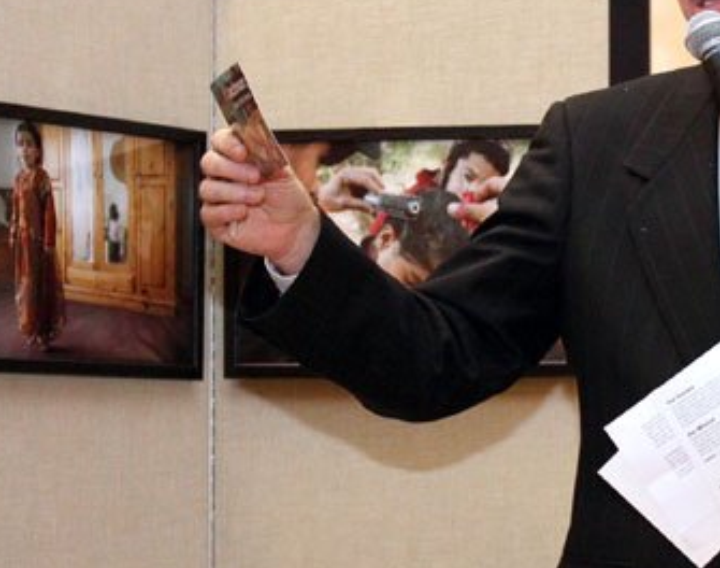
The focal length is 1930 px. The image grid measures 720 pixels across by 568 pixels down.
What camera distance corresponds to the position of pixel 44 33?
3486mm

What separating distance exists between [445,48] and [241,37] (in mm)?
392

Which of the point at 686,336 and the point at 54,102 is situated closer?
the point at 686,336

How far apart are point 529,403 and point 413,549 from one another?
356 mm

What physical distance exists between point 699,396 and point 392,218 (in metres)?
1.69

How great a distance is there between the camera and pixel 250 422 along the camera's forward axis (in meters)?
3.68

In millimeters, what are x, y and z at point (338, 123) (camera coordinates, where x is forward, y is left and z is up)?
(3709, 41, 305)

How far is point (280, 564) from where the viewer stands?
3.66m

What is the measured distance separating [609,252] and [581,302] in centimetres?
6

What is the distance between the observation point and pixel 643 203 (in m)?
2.15

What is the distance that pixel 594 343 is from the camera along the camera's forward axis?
2.13 meters

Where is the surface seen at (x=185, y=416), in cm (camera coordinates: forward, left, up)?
(364, 33, -25)

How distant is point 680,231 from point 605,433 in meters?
0.24

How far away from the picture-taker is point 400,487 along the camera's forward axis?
367 centimetres

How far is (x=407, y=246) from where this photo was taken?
3.67 metres

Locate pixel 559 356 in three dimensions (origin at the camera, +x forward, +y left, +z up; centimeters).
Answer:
(367, -38, -14)

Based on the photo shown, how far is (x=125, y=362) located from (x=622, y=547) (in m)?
1.65

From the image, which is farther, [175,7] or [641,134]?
[175,7]

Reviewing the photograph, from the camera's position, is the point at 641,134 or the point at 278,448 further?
the point at 278,448

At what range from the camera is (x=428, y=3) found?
3719 millimetres

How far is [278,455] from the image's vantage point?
12.0ft
